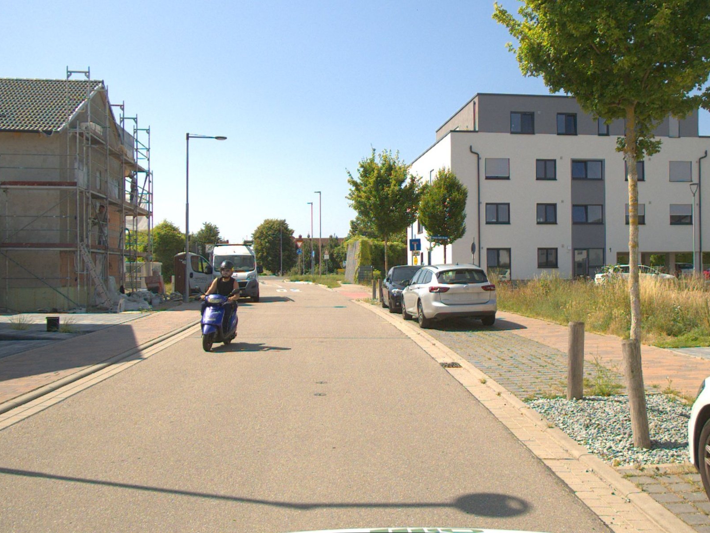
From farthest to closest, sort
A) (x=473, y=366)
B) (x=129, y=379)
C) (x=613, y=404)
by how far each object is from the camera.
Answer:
(x=473, y=366)
(x=129, y=379)
(x=613, y=404)

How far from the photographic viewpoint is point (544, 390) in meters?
8.66

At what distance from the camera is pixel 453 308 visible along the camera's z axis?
16505 millimetres

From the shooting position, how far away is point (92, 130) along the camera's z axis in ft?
86.8

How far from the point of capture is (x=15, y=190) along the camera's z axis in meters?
25.5

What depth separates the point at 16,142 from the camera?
2585 centimetres

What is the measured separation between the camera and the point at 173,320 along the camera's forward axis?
770 inches

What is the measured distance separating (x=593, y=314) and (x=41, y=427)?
12.7 meters

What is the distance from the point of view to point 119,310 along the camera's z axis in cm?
2375

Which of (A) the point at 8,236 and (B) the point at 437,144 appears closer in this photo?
(A) the point at 8,236

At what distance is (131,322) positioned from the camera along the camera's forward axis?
19.0 metres

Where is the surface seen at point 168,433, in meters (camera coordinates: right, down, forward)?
(-1.71, 1.46, 6.70)

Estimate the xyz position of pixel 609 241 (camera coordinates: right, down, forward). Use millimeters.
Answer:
(17295, -1637, 48051)

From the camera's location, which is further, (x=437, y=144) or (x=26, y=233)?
(x=437, y=144)

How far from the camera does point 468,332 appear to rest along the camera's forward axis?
15923mm

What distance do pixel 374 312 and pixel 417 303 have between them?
19.7 feet

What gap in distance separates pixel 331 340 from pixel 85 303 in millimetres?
13993

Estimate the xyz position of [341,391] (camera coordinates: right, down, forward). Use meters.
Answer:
(-0.16, 1.47, 8.93)

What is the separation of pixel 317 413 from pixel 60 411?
8.81ft

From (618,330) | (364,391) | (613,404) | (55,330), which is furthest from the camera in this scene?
(55,330)

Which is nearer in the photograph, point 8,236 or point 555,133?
point 8,236

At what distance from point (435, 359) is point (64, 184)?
17692 millimetres

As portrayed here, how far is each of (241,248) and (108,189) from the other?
6483 millimetres
